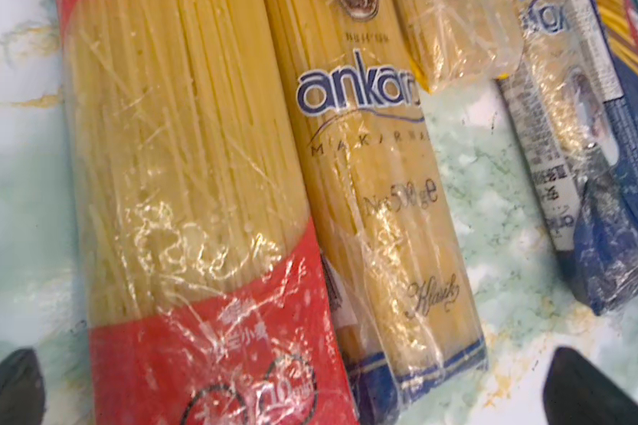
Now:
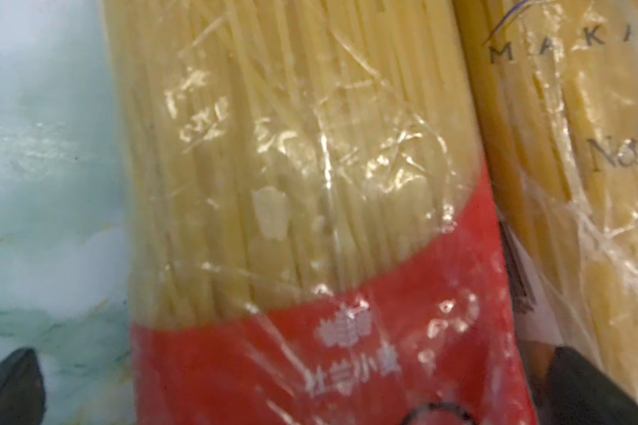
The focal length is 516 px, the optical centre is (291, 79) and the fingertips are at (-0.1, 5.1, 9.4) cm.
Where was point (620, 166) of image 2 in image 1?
[381, 212]
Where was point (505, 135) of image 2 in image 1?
[321, 198]
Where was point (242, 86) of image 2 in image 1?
[174, 167]
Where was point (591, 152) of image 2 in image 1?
[365, 205]
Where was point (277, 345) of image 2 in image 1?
[196, 323]
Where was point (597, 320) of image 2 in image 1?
[373, 303]
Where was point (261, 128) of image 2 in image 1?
[185, 192]
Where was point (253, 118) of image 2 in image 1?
[180, 186]
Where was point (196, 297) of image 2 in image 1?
[142, 300]
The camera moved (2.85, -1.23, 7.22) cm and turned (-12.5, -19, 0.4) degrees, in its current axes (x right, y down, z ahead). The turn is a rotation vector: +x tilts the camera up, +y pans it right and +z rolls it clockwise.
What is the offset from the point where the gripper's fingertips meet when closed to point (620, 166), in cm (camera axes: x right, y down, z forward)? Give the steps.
In image 1: (381, 212)
Lens distortion: small, but non-square pixels can throw off triangulation
Estimated depth ≈ 11.1 cm
Right of the camera = (x - centre x) * depth / focal length = (620 - 291) * 11.1 / 516 = 7.1 cm
Down from the camera = (y - centre y) * depth / focal length = (166 - 79) * 11.1 / 516 = 1.9 cm
Offset = (right, down, depth) - fingertips = (7.1, 1.9, 11.1) - (-0.1, 5.1, 9.4) = (7.2, -3.2, 1.7) cm
If I closed now, would that point be between the fingertips? no
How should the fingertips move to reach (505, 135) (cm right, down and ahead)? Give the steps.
In image 1: (321, 198)
Lens distortion: small, but non-square pixels can throw off triangulation
Estimated depth ≈ 11.8 cm
Right of the camera = (x - centre x) * depth / focal length = (505 - 291) * 11.8 / 516 = 4.9 cm
Down from the camera = (y - centre y) * depth / focal length = (135 - 79) * 11.8 / 516 = 1.3 cm
Offset = (right, down, depth) - fingertips = (4.9, 1.3, 11.8) - (-0.1, 5.1, 9.4) = (5.0, -3.8, 2.4) cm
If I closed now, would that point be between the fingertips? no
